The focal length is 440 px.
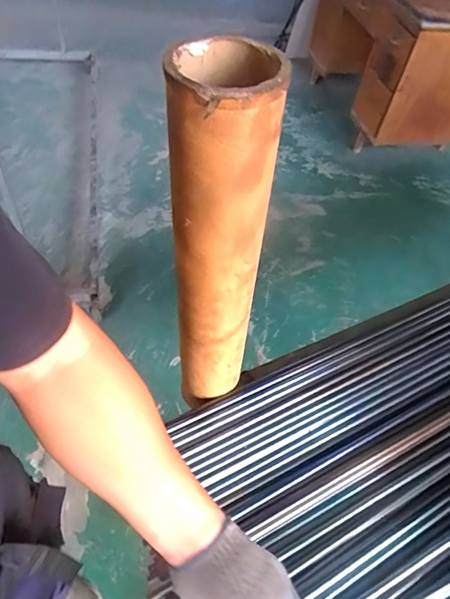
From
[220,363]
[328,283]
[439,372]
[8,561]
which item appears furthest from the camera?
[328,283]

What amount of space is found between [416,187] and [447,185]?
5.85 inches

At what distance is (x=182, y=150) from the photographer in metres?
0.332

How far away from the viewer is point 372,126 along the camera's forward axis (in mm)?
2180

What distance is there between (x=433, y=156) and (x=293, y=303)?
1.244m

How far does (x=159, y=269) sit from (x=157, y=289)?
3.67 inches

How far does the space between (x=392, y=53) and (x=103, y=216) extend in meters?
1.452

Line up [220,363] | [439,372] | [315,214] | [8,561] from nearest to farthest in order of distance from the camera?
[8,561] < [220,363] < [439,372] < [315,214]

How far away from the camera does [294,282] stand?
6.001ft

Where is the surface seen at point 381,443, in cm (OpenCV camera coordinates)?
(24.5, 22.5, 68.4)

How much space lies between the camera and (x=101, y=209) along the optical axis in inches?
79.82

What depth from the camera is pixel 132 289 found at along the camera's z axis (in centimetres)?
179.8

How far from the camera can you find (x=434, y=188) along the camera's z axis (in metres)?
2.289

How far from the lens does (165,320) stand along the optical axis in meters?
1.732

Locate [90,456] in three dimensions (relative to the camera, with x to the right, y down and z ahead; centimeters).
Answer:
(-12.3, 14.3, 40.0)

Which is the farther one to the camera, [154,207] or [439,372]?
[154,207]

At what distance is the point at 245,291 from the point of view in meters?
0.472

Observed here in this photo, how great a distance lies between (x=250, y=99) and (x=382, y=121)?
6.777 feet

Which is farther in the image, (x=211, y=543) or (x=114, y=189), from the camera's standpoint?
(x=114, y=189)

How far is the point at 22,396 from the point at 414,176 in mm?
2367

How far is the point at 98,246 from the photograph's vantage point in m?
1.770

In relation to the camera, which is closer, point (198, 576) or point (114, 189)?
point (198, 576)

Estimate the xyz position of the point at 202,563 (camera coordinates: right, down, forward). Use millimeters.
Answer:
(-20, 237, 392)
